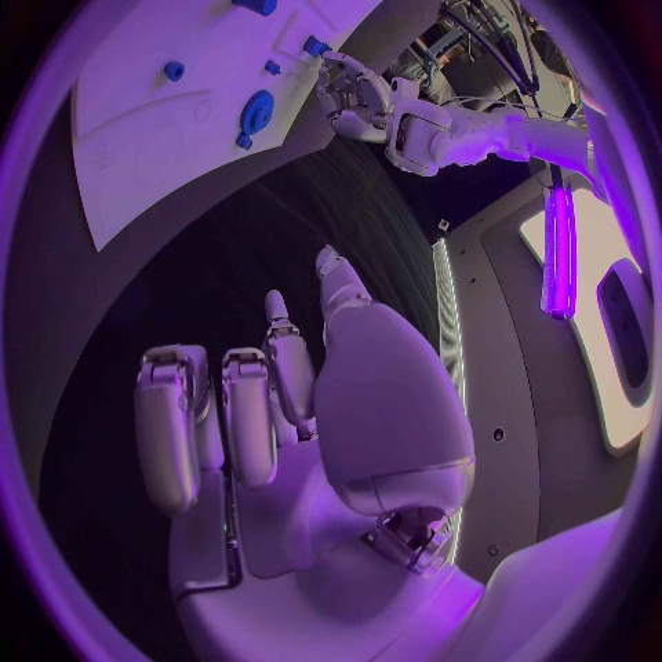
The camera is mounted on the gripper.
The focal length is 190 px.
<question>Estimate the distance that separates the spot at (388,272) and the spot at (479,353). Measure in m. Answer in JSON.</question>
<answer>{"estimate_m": 1.23}</answer>
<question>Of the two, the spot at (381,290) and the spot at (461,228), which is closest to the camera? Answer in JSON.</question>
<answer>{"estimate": "spot at (381,290)"}</answer>
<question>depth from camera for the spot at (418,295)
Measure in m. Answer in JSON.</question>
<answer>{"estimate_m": 1.76}</answer>
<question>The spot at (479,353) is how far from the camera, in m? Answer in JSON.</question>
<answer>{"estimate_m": 1.51}</answer>
